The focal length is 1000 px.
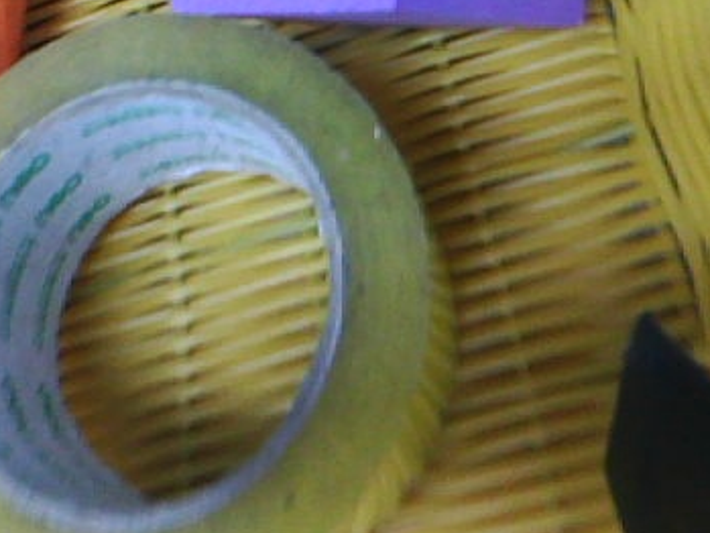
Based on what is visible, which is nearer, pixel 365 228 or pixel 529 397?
pixel 365 228

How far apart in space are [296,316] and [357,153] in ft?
0.195

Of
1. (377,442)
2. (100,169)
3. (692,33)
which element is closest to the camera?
(377,442)

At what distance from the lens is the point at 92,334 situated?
0.239 meters

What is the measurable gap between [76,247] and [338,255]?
0.081 m

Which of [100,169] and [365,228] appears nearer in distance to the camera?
[365,228]

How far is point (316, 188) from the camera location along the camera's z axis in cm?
18.2

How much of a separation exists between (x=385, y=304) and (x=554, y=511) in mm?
63

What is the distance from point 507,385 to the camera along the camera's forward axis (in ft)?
0.704

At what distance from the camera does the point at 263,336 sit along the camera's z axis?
0.229m

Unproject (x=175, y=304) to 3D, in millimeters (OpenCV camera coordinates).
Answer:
(-42, 9, 235)

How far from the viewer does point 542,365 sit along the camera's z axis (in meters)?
0.214

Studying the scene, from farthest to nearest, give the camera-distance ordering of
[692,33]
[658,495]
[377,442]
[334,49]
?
1. [334,49]
2. [692,33]
3. [377,442]
4. [658,495]

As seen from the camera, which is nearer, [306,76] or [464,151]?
[306,76]

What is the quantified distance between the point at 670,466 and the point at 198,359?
0.142 meters

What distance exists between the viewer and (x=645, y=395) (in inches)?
4.36

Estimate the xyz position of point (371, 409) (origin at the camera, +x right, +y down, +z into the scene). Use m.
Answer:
(0.003, 0.024, 0.170)

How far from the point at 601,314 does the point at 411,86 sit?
0.066m

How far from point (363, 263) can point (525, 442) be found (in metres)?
0.059

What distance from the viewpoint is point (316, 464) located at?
6.67 inches

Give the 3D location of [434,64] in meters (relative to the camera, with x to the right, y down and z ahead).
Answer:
(0.019, -0.047, 0.233)

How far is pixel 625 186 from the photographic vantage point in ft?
0.716

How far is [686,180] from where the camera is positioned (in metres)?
0.206
